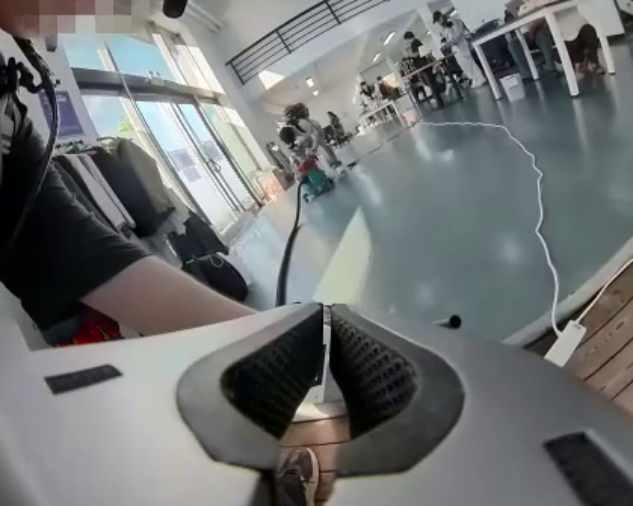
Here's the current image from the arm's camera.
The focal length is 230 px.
distance point (287, 3) to point (537, 142) (meters): 6.59
far object point (186, 231) vs point (311, 266): point (186, 231)
further back: point (537, 142) or point (287, 3): point (287, 3)
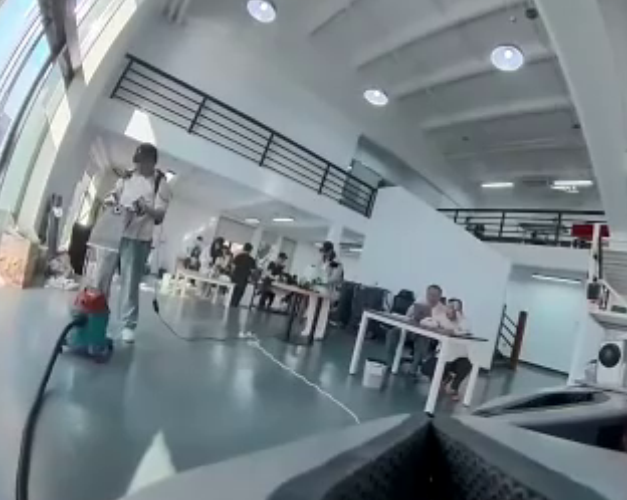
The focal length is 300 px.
distance point (300, 262) to point (171, 308) (meters): 4.94
far object point (587, 430) vs point (400, 245): point (400, 245)
further back: point (171, 308) or point (300, 262): point (300, 262)
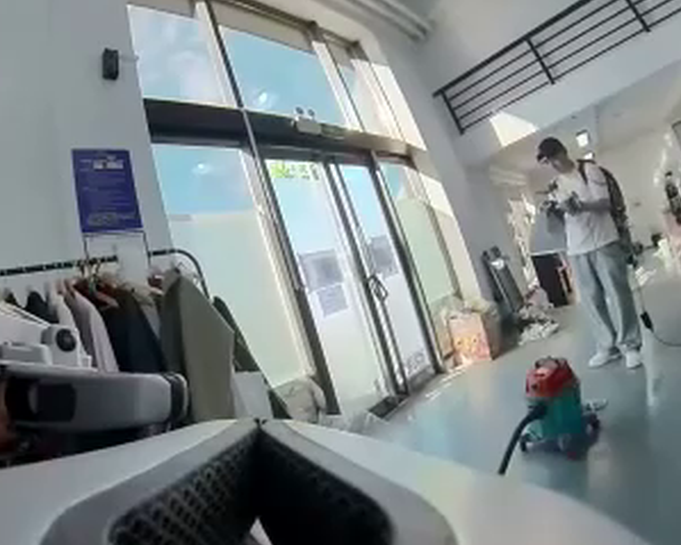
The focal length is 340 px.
distance point (274, 363) to point (322, 169) (meters): 1.83
far object point (117, 288) vs point (322, 169): point (322, 169)
further back: point (545, 58) or point (324, 322): point (545, 58)
